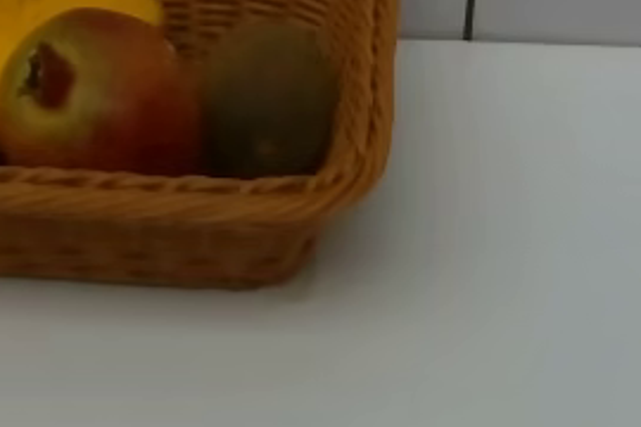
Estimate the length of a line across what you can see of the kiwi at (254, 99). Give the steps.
Real size ≈ 5.3 cm
Edge pixels: (202, 99), (338, 99)
Apparent size = 338 − 202 = 136 px
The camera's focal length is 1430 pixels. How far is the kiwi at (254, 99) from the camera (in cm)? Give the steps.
Depth = focal length × real size ÷ apparent size = 1430 × 5.3 ÷ 136 = 55.7 cm
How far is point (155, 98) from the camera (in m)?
0.52
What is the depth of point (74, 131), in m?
0.51
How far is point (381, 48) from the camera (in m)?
0.56
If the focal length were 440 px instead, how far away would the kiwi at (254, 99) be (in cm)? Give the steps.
Depth = focal length × real size ÷ apparent size = 440 × 5.3 ÷ 136 = 17.1 cm
